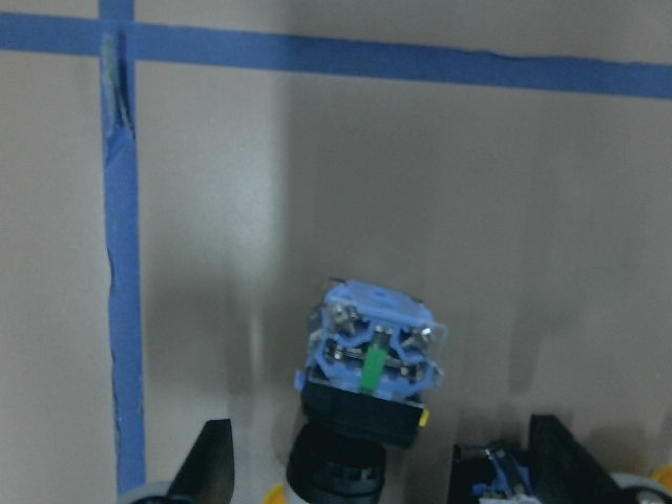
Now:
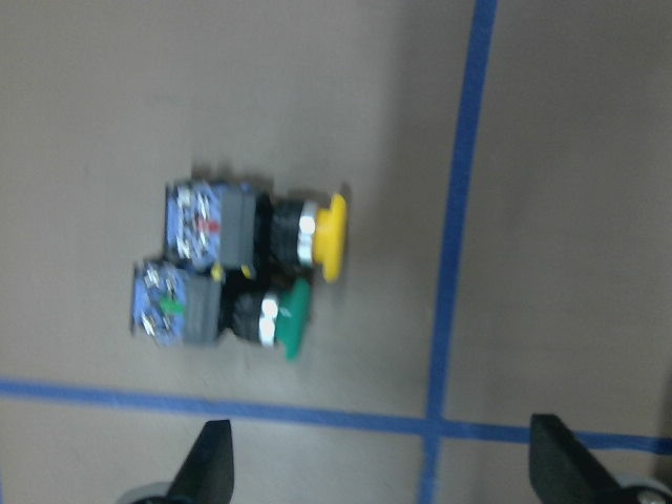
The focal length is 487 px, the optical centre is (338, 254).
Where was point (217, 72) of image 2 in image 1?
[499, 302]
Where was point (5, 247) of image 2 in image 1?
out of view
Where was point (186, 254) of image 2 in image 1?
out of view
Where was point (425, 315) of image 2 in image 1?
out of view
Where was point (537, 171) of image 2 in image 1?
out of view
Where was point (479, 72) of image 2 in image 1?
out of view
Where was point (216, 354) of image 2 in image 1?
out of view
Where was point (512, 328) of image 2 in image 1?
out of view
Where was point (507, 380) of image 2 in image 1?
out of view
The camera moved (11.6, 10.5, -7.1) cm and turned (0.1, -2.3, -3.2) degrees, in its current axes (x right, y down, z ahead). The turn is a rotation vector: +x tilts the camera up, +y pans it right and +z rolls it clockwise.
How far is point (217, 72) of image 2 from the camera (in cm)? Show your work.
Match in image 1: (499, 302)
Lens distortion: small
Corrected for the turn = (499, 302) rotated by (-0.1, 2.3, 3.2) degrees = (518, 313)
Parallax in x = 518 − 217 = 301 px
Pixels from centre = 518 − 338 = 180 px
Depth = (focal length × move right − pixels from centre × move ahead) ÷ parallax = (487 × 11.6 − 180 × (-7.1)) ÷ 301 = (5649.2 − (-1278)) ÷ 301 = 6927.2 ÷ 301 = 23.0 cm
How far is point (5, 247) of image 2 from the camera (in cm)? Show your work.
Match in image 1: out of view, so can't triangulate
Estimated depth ≈ 24.8 cm
